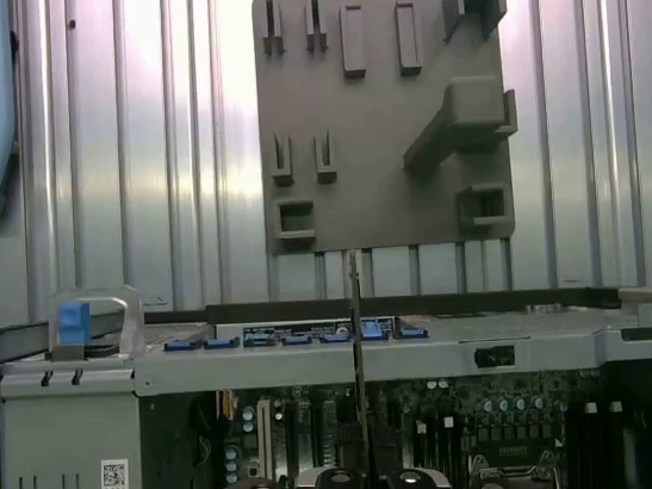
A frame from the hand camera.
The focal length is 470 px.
What depth would a depth sensor at the camera report for the point at (349, 98)? Measure in centimetres. Answer in a sentence. Answer: As far as I can tell, the point at (349, 98) is 39.6 cm from the camera.
If I'm looking through this camera, how far away is the point at (28, 369)? Measure in centimetres. Answer in a sentence. Answer: The estimated depth of the point at (28, 369) from the camera is 22.2 cm.
Please determine whether the point at (80, 433) is closer to the camera than the point at (445, 431). Return a boolean. Answer: True
Could you estimate how far the point at (215, 435) is from the camera? Measure in centimetres. Answer in a sentence. Answer: The camera depth at the point at (215, 435) is 31.7 cm.
What is the depth value of the point at (310, 451)? Measure in centimetres. Answer in a sentence. Answer: Measured from the camera, the point at (310, 451) is 36.4 cm away.
How far does the camera sit from the point at (30, 283)? Measure in centimetres. Answer in a sentence. Answer: The point at (30, 283) is at a depth of 38.9 cm.
